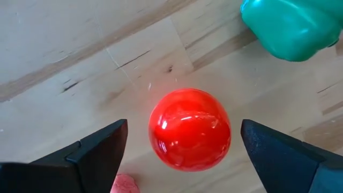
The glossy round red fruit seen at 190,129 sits 1.0cm from the gripper's fingertips.
